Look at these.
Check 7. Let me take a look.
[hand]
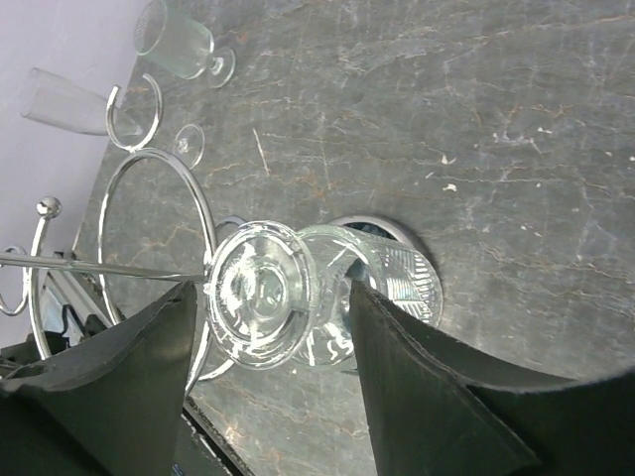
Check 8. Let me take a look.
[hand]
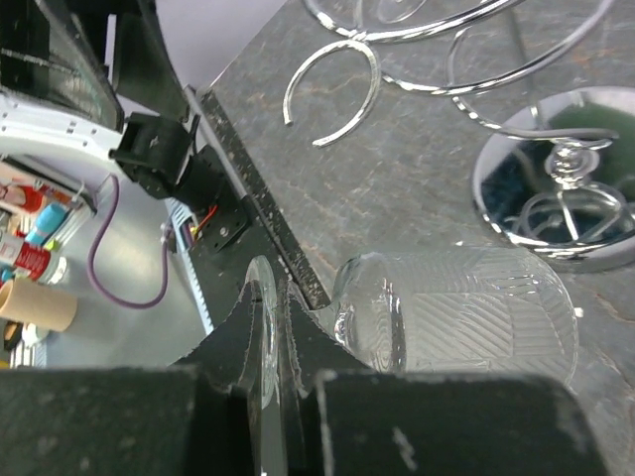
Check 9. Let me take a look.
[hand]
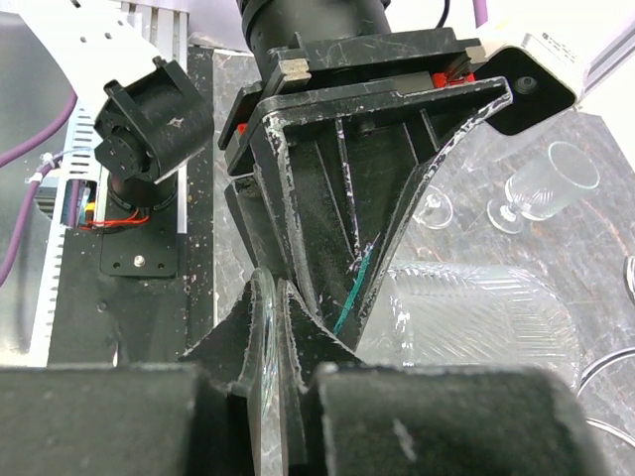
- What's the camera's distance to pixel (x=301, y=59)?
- about 13.4 cm
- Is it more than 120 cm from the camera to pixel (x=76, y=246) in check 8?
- no
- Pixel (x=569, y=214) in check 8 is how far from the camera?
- about 32.1 cm
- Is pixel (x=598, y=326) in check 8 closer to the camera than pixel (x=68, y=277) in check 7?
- yes
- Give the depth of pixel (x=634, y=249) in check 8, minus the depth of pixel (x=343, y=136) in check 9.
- 15.2 cm
